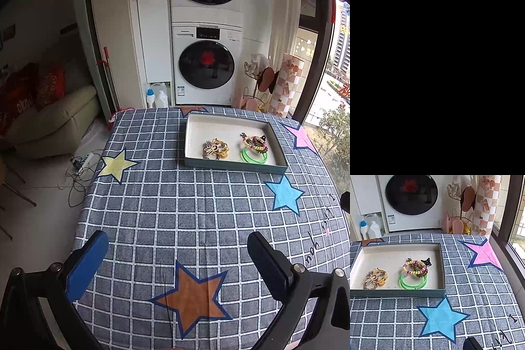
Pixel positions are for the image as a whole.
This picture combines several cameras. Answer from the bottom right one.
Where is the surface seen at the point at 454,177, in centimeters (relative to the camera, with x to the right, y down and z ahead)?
(19.3, -80.0, 128.8)

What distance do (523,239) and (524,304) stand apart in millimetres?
628

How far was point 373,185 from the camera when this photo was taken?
1.293 metres

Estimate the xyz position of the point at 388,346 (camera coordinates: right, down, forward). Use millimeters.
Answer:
(-108, 189, 300)

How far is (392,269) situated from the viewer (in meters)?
0.482

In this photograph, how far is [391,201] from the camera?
141.8 cm

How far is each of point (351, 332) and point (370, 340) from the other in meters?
0.059

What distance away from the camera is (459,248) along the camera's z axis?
0.584m

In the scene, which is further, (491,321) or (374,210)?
(374,210)

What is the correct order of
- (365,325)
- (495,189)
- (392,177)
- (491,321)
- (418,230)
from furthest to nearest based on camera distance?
(418,230), (392,177), (495,189), (491,321), (365,325)

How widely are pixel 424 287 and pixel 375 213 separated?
1.387 m

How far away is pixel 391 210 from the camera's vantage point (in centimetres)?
149.0

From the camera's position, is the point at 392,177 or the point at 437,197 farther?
the point at 437,197

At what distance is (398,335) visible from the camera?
12.78 inches

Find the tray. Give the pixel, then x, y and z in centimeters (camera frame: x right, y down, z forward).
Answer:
(353, 276), at (-26.8, 3.8, 44.5)

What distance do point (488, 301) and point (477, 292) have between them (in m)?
0.042

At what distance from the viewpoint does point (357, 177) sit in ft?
3.920

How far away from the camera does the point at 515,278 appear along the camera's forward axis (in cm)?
115.6
